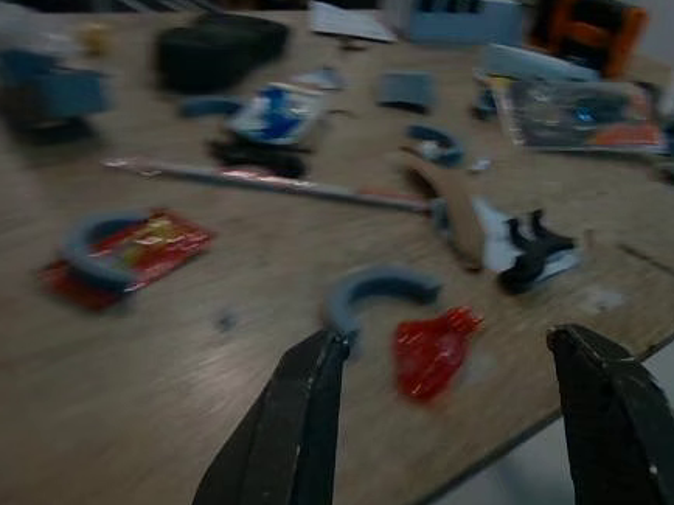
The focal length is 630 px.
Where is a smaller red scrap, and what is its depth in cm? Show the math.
Position in the image: (430, 347)
Endpoints: (395, 333), (462, 362)
Span in pixels = sqrt((462 - 395)**2 + (362 - 333)**2) = 73 px
Real span ~ 3.3 cm
Distance = focal length * real span / span in pixels = 630 * 3.3 / 73 = 28.5 cm
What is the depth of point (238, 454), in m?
0.079
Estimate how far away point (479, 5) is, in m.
0.800
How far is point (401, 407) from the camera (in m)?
0.254
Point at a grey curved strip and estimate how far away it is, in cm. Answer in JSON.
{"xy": [103, 272], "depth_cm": 27.4}
